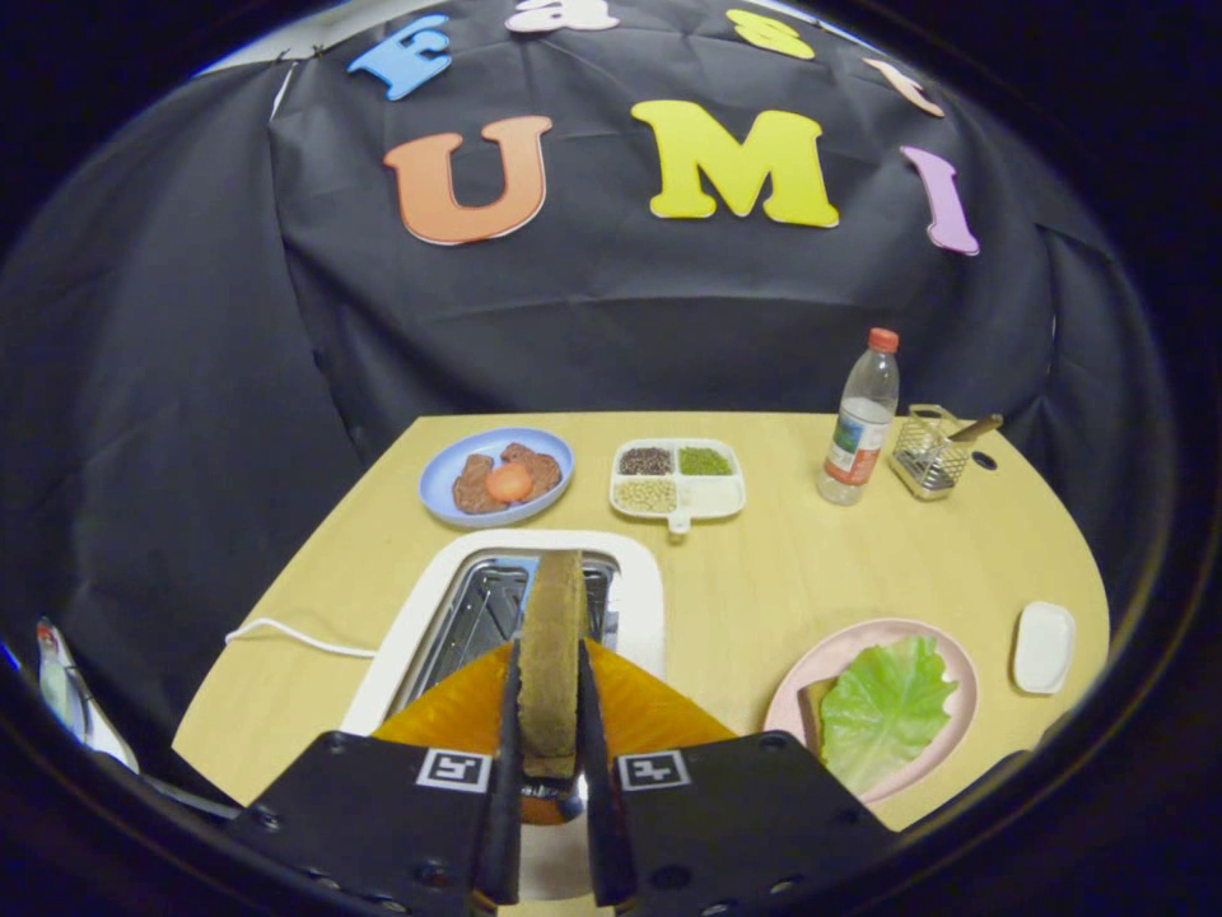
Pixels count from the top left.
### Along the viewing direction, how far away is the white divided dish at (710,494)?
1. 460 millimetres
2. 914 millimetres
1

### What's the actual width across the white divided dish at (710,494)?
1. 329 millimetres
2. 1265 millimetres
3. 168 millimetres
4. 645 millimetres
3

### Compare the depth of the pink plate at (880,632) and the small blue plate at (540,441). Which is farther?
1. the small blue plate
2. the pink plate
1

